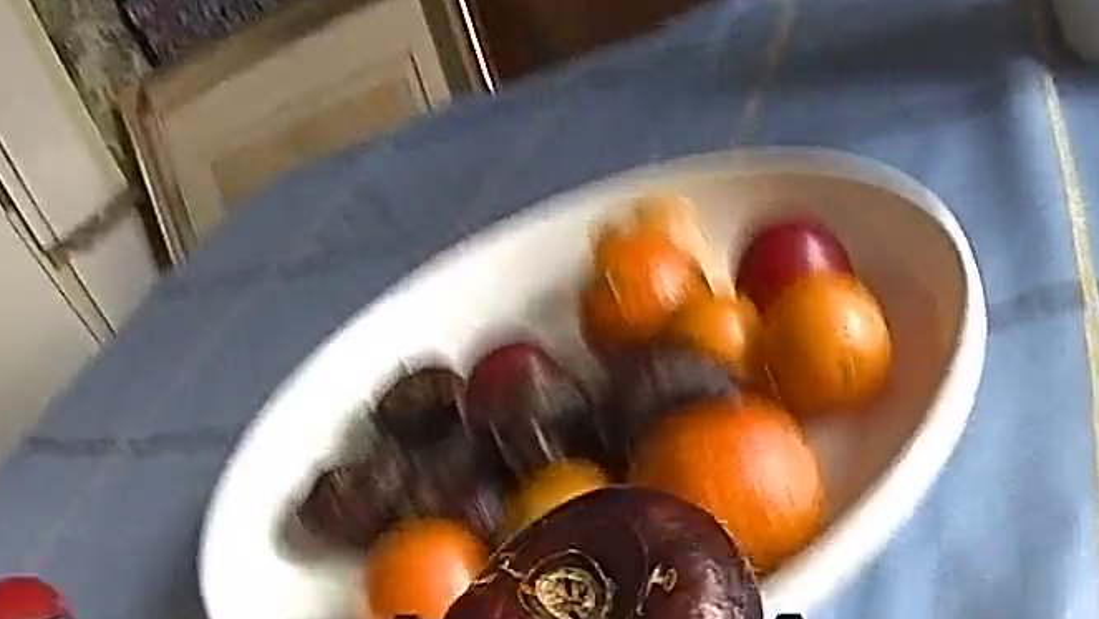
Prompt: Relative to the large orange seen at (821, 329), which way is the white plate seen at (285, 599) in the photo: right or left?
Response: left

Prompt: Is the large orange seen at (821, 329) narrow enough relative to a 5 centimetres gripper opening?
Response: yep

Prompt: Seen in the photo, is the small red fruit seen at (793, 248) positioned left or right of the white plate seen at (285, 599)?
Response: right

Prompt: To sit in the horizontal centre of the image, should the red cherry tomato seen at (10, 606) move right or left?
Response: right

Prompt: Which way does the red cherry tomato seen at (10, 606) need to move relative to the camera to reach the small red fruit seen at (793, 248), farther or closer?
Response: farther

